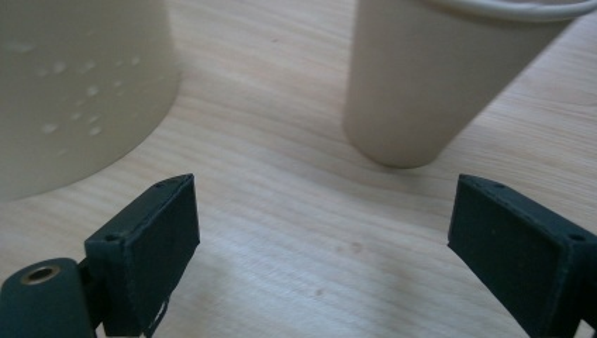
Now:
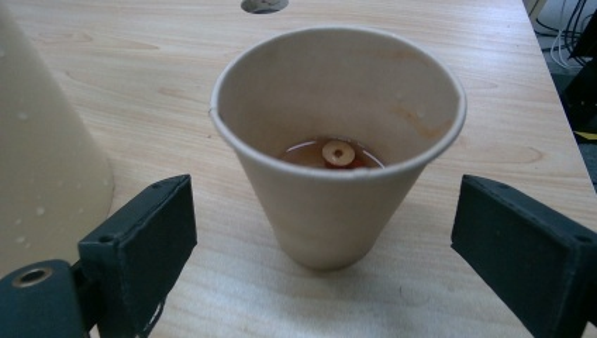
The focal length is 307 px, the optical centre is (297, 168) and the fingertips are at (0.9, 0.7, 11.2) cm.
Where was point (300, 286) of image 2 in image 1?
[369, 177]
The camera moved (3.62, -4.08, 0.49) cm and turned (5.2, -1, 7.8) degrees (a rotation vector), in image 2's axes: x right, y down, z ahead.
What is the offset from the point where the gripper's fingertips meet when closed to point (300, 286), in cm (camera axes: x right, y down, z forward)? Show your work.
In image 1: (369, 177)
Lens distortion: small
With the camera's turn undone = (369, 177) rotated by (-5.2, 1, -7.8) degrees = (378, 195)
Shift in y = 195 − 286 = -91 px
Pixels from centre = 195 − 168 = 27 px
Depth = (focal length × move down − pixels from centre × move ahead) ÷ shift = (307 × (-4.08) − 27 × 0.49) ÷ (-91) = (-1252.56 − 13.23) ÷ (-91) = -1265.79 ÷ (-91) = 13.9 cm
Right of the camera = (x − centre x) × depth ÷ focal length = (300 − 297) × 13.9 ÷ 307 = 0.1 cm
Down from the camera = (y − centre y) × depth ÷ focal length = (286 − 168) × 13.9 ÷ 307 = 5.3 cm
Offset = (right, down, depth) − fingertips = (0.1, 5.3, 13.9) − (0.9, 0.7, 11.2) = (-0.8, 4.6, 2.7) cm
If I closed now, would that point be between the fingertips? no
